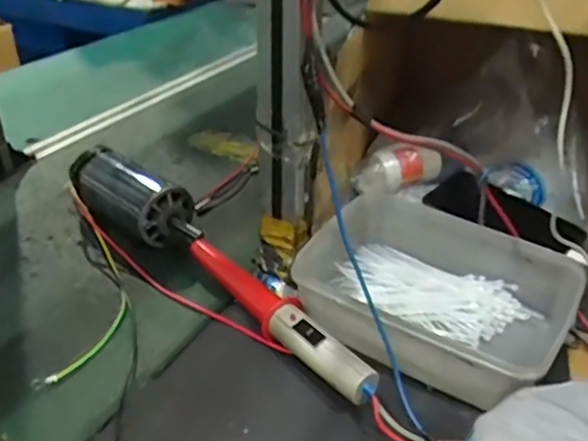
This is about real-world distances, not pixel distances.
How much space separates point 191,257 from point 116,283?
7.7 cm

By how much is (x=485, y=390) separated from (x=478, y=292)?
119 millimetres

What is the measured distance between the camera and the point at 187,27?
131.1cm

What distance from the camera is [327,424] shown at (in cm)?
47.7

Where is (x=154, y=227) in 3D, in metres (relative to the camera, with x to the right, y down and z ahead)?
(-0.146, 0.007, 0.653)

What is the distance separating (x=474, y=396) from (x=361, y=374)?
9.4 cm

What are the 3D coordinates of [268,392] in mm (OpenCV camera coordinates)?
(-20, 137, 496)

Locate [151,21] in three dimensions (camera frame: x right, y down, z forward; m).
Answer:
(-0.327, -0.457, 1.429)

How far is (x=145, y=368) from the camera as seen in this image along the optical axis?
520mm

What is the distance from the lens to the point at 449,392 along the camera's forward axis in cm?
49.8

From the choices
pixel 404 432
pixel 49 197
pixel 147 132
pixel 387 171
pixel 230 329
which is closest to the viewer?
pixel 404 432

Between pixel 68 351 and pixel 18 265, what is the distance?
0.537 ft

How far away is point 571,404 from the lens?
0.32 metres

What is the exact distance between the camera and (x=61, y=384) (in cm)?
50.5

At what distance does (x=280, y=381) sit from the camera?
50.4 cm

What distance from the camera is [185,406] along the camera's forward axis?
1.604ft

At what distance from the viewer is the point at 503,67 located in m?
0.65

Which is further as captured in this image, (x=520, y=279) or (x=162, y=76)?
(x=162, y=76)

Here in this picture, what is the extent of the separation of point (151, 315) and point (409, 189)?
0.31 meters

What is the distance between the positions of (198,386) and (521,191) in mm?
421

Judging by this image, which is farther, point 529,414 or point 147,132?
point 147,132

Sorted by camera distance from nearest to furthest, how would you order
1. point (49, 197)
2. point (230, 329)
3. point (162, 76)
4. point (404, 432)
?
point (404, 432)
point (230, 329)
point (49, 197)
point (162, 76)
